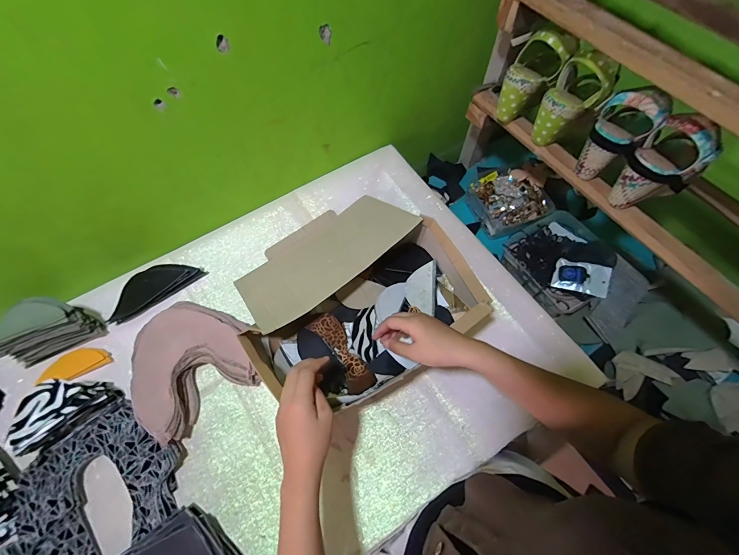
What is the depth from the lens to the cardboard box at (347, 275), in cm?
56.6
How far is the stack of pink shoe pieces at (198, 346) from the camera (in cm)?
54.3
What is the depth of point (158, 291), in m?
0.594
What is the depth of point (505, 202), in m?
0.784
